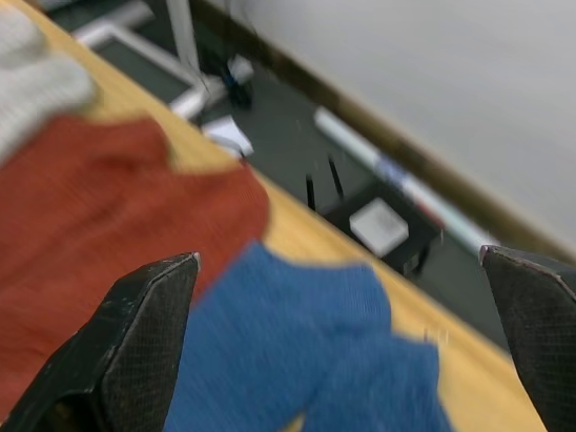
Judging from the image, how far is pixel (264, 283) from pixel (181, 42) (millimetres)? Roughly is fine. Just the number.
1048

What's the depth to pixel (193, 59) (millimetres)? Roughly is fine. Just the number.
1156

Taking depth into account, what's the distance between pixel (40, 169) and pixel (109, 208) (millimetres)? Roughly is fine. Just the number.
55

